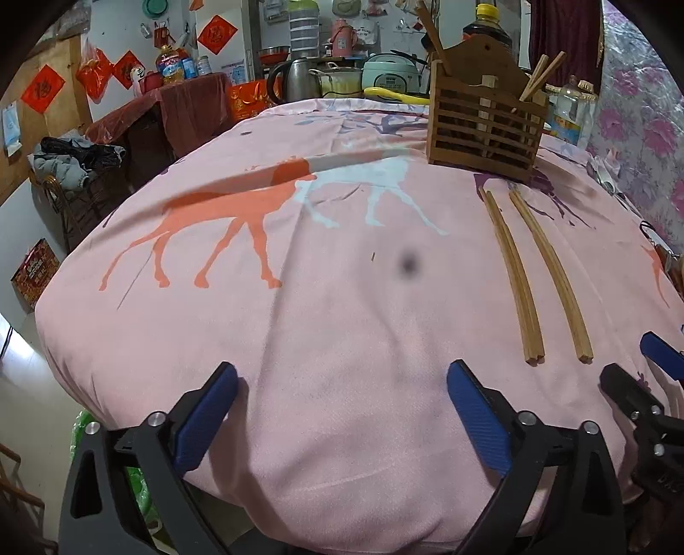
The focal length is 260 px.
How far from the camera would you say point <222, 162> is? Roughly is fine.
31 cm
I'd like the distance from the camera to point <447, 96>. Roughly is fine.
22 cm
the depth at point <169, 337>? Roughly is fine.
13 cm
distance point <531, 206> and point <445, 454>
Roughly is fine.
27 cm
How far is point <225, 115> located from point <169, 337>? Roughly is fine.
217 cm
Estimate how far from the lens point <445, 454> is. Roughly is fine.
9 cm
